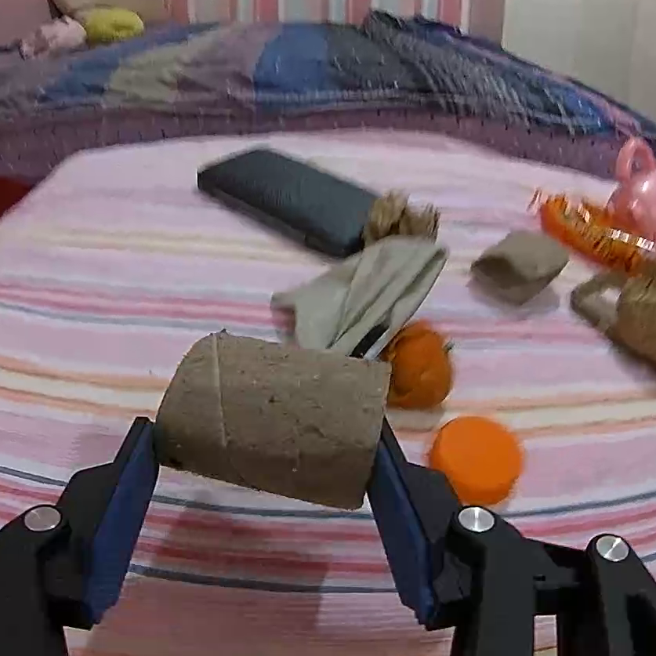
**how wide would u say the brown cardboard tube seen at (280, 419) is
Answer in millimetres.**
About 53 millimetres across.

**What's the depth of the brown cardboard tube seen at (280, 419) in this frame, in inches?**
That's 4.3 inches.

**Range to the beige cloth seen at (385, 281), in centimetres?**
The camera is 22.0 centimetres from the beige cloth seen at (385, 281).

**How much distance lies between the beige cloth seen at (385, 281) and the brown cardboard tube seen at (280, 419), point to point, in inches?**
Close to 5.0 inches.

